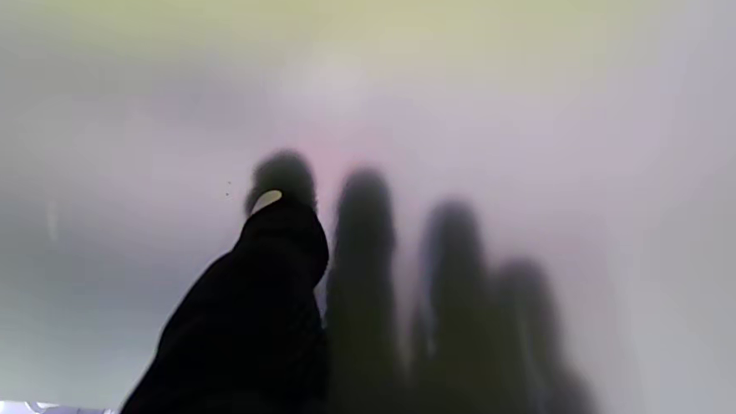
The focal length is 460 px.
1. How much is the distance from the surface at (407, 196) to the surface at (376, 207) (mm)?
10 mm
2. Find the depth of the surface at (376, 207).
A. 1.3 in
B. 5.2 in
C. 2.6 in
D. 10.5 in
B.
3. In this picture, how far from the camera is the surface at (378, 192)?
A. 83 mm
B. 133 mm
B.
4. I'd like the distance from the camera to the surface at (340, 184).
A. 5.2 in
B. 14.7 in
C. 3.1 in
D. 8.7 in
A.
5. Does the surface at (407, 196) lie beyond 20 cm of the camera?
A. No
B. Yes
A.
